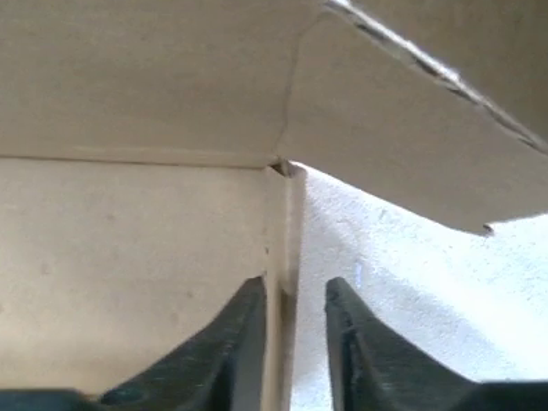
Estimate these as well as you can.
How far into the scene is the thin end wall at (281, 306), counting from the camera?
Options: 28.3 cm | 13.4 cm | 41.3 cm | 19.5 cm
19.5 cm
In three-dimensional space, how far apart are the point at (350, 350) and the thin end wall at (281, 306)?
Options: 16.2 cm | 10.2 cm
10.2 cm
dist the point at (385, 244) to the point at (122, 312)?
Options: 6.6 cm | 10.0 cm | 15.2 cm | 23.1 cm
10.0 cm
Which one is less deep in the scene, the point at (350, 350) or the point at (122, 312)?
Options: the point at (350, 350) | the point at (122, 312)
the point at (350, 350)
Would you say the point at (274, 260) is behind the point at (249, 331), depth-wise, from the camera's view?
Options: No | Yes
Yes
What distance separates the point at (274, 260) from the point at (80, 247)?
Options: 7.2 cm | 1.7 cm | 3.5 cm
7.2 cm
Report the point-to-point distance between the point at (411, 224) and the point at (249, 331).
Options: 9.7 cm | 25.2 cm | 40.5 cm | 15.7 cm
9.7 cm
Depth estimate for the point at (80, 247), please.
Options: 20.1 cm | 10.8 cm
20.1 cm
